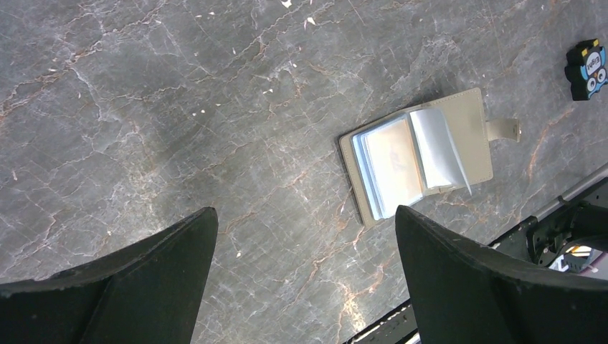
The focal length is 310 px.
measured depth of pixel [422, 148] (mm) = 328
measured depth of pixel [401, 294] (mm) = 372
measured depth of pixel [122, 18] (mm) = 224
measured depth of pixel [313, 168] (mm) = 301
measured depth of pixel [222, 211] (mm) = 275
